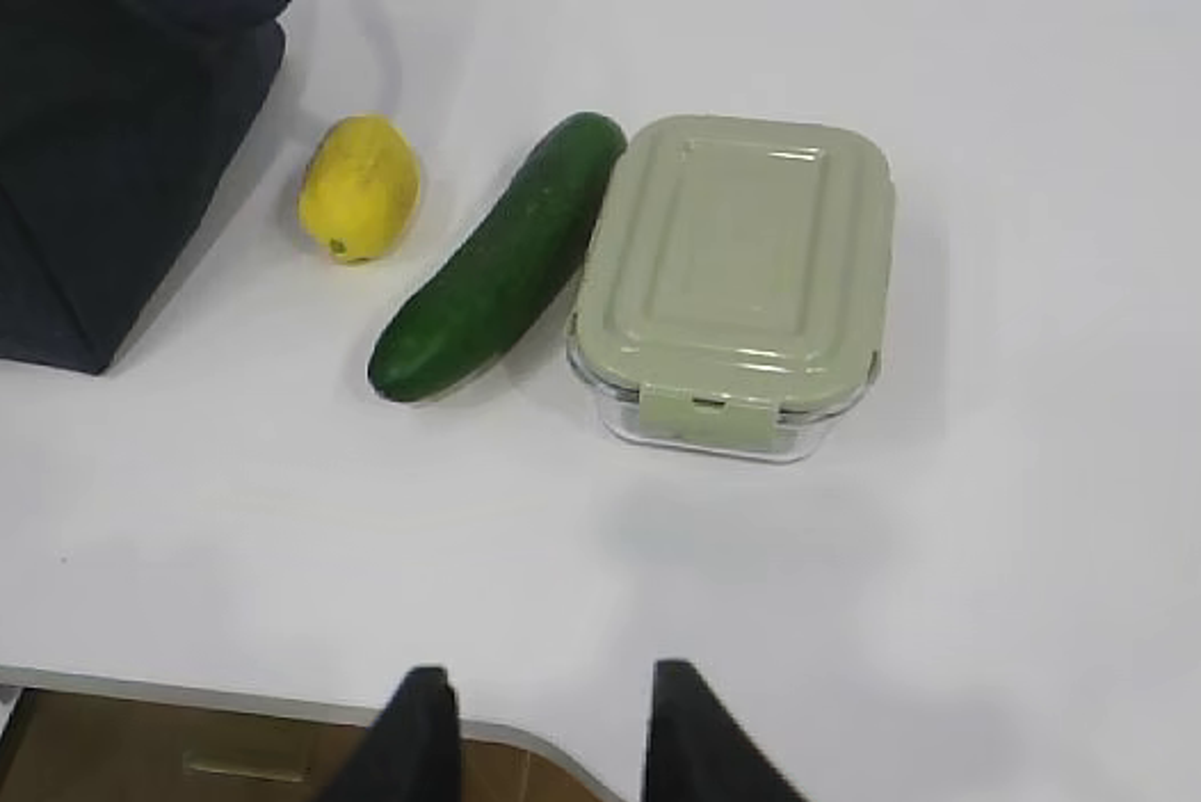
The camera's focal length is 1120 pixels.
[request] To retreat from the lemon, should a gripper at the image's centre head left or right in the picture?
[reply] Right.
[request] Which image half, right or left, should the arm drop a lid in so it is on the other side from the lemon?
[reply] Right.
